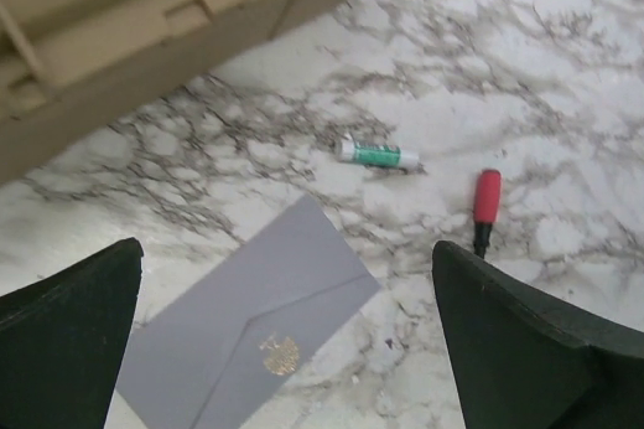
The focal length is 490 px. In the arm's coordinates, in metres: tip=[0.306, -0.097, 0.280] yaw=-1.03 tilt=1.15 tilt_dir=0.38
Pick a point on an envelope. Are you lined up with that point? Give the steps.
Envelope: at (243, 321)
Where the gripper would land if lowered vertically: (191, 291)
Error right in the image ≈ 0.044 m
Error up in the image ≈ -0.024 m
Image right, in the arm's axes = (cos(yaw), sin(yaw)) = (cos(-1.03), sin(-1.03)) = (0.515, -0.857)
Image up, in the arm's axes = (-sin(yaw), cos(yaw)) = (0.857, 0.515)
Move = error right * image right + error up * image up = 0.044 * (0.515, -0.857) + (-0.024) * (0.857, 0.515) = (0.002, -0.050) m
New position = tip + move = (0.306, -0.097) + (0.002, -0.050) = (0.308, -0.147) m
Length of the move = sqrt(0.002^2 + (-0.050)^2) = 0.050 m
Lined up (within 0.02 m)? 0.050 >= 0.02, so no
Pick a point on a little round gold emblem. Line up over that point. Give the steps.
Little round gold emblem: at (279, 356)
Where the gripper would land if lowered vertically: (191, 291)
Error right in the image ≈ 0.075 m
Error up in the image ≈ -0.053 m
Image right, in the arm's axes = (cos(yaw), sin(yaw)) = (cos(-1.03), sin(-1.03)) = (0.515, -0.857)
Image up, in the arm's axes = (-sin(yaw), cos(yaw)) = (0.857, 0.515)
Move = error right * image right + error up * image up = 0.075 * (0.515, -0.857) + (-0.053) * (0.857, 0.515) = (-0.007, -0.092) m
New position = tip + move = (0.306, -0.097) + (-0.007, -0.092) = (0.299, -0.189) m
Length of the move = sqrt((-0.007)^2 + (-0.092)^2) = 0.092 m
Lined up to begin with (within 0.02 m)? 0.092 >= 0.02, so no
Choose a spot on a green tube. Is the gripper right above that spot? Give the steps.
Green tube: at (379, 153)
Where the gripper would land if lowered vertically: (191, 291)
Error right in the image ≈ 0.170 m
Error up in the image ≈ 0.131 m
Image right, in the arm's axes = (cos(yaw), sin(yaw)) = (cos(-1.03), sin(-1.03)) = (0.515, -0.857)
Image up, in the arm's axes = (-sin(yaw), cos(yaw)) = (0.857, 0.515)
Move = error right * image right + error up * image up = 0.170 * (0.515, -0.857) + 0.131 * (0.857, 0.515) = (0.200, -0.078) m
New position = tip + move = (0.306, -0.097) + (0.200, -0.078) = (0.506, -0.175) m
Length of the move = sqrt(0.200^2 + (-0.078)^2) = 0.215 m
Lined up (within 0.02 m)? 0.215 >= 0.02, so no
